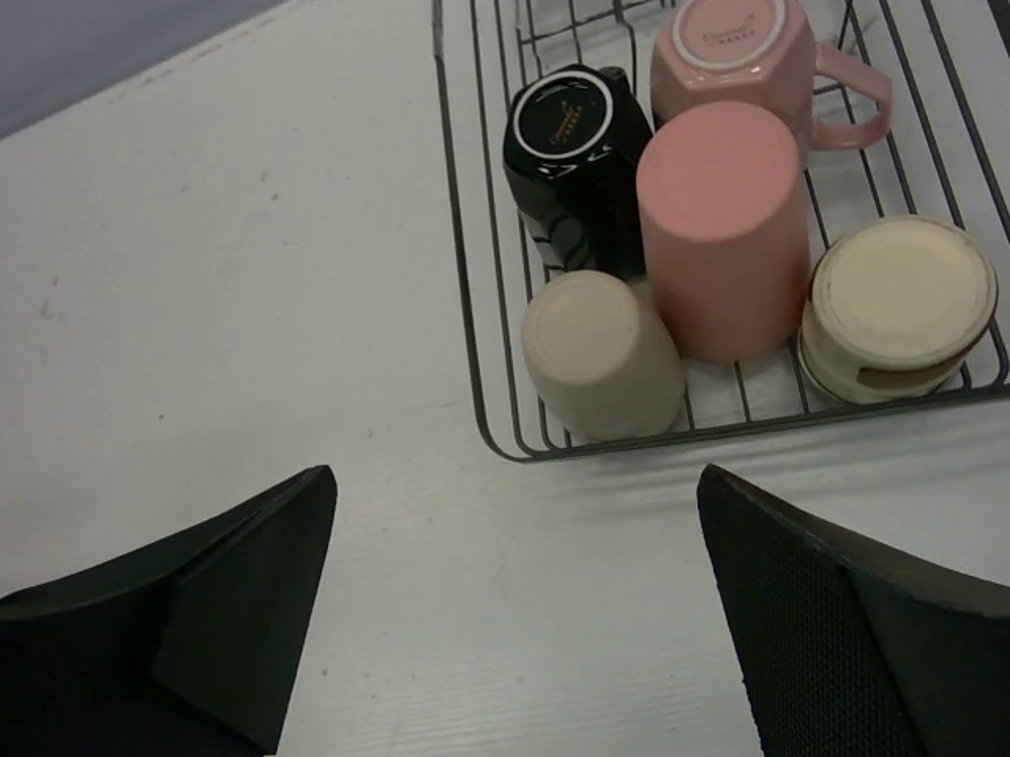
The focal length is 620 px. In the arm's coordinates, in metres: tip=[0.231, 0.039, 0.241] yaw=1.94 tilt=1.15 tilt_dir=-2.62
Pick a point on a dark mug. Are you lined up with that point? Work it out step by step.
Dark mug: pixel (576, 133)
Going straight down, the gripper lands at: (650, 512)
Offset right in the image: about -0.004 m
Offset up in the image: about 0.161 m
Image right, in the arm's axes = (cos(yaw), sin(yaw)) = (cos(1.94), sin(1.94)) = (-0.361, 0.933)
Image up, in the arm's axes = (-sin(yaw), cos(yaw)) = (-0.933, -0.361)
Move = offset right * image right + offset up * image up = -0.004 * (-0.361, 0.933) + 0.161 * (-0.933, -0.361) = (-0.149, -0.062) m
New position = tip + move = (0.231, 0.039) + (-0.149, -0.062) = (0.082, -0.023) m
Distance to move = sqrt((-0.149)^2 + (-0.062)^2) = 0.161 m
Lined up (within 0.02 m)? 0.161 >= 0.02, so no
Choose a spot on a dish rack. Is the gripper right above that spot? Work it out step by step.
Dish rack: pixel (499, 48)
Going straight down, the gripper lands at: (650, 512)
Offset right in the image: about -0.094 m
Offset up in the image: about 0.353 m
Image right, in the arm's axes = (cos(yaw), sin(yaw)) = (cos(1.94), sin(1.94)) = (-0.361, 0.933)
Image up, in the arm's axes = (-sin(yaw), cos(yaw)) = (-0.933, -0.361)
Move = offset right * image right + offset up * image up = -0.094 * (-0.361, 0.933) + 0.353 * (-0.933, -0.361) = (-0.295, -0.215) m
New position = tip + move = (0.231, 0.039) + (-0.295, -0.215) = (-0.064, -0.176) m
Distance to move = sqrt((-0.295)^2 + (-0.215)^2) = 0.365 m
Lined up (within 0.02 m)? 0.365 >= 0.02, so no
